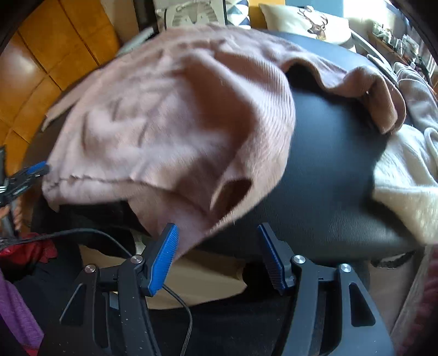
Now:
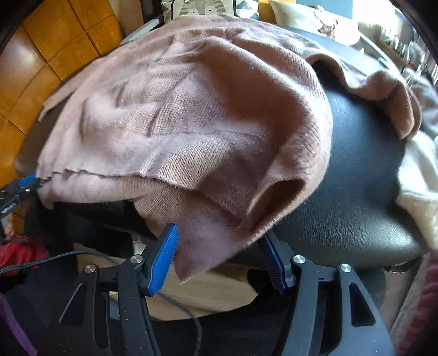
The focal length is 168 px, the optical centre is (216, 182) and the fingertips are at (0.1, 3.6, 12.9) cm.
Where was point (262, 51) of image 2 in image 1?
[236, 63]
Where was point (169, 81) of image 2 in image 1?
[157, 96]
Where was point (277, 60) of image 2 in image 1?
[249, 71]
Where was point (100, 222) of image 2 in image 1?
[101, 220]
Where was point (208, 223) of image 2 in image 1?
[184, 217]
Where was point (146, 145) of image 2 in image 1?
[136, 155]
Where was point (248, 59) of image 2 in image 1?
[221, 73]
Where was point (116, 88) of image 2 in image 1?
[113, 103]
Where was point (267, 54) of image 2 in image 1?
[241, 66]
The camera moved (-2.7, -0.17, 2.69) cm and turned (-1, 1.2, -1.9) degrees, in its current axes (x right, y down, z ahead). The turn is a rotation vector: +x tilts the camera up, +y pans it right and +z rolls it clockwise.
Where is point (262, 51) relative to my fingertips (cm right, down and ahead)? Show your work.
Match in image 1: (236, 63)
Lens distortion: too large to triangulate
Depth by eye: about 14.7 cm
Right of the camera: about 5.3 cm
Down from the camera: about -15.3 cm
From the fingertips = (right, down, depth) - fingertips = (5.3, -15.3, 14.7) - (0.1, 3.6, 12.9) = (5.2, -18.9, 1.8) cm
Between the fingers? no
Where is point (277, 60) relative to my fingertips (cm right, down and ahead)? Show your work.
Match in image 1: (249, 71)
Lens distortion: too large to triangulate
Depth by eye: about 13.6 cm
Right of the camera: about 6.5 cm
Down from the camera: about -12.9 cm
From the fingertips = (right, down, depth) - fingertips = (6.5, -12.9, 13.6) - (0.1, 3.6, 12.9) = (6.4, -16.5, 0.7) cm
Between the fingers? no
